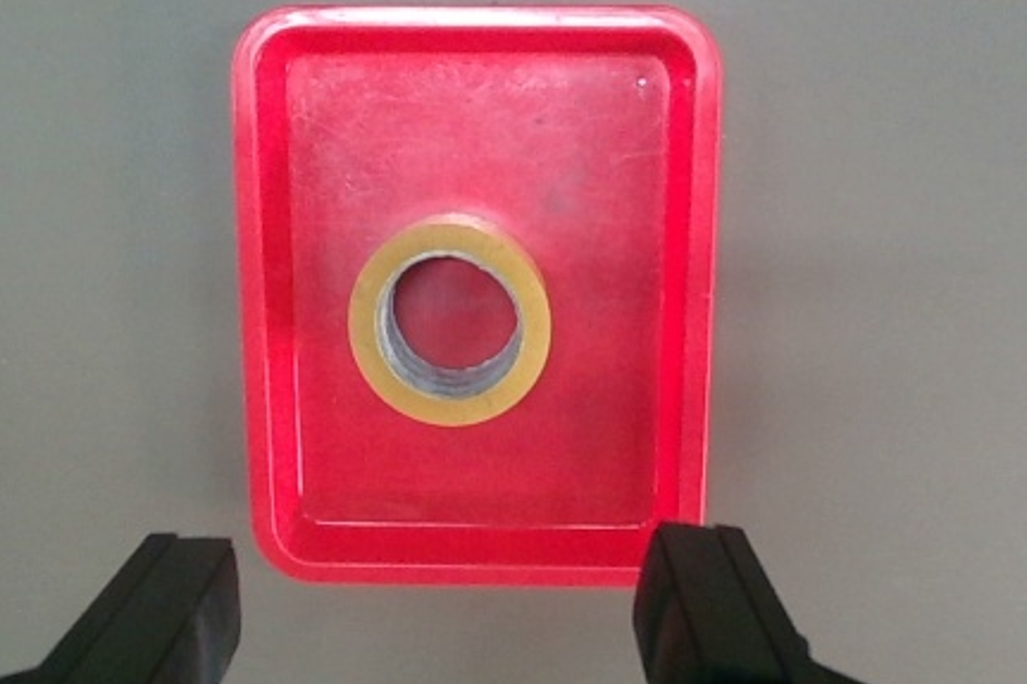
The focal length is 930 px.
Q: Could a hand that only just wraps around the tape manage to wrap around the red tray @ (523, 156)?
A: no
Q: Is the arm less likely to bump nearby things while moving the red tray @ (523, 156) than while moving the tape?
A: no
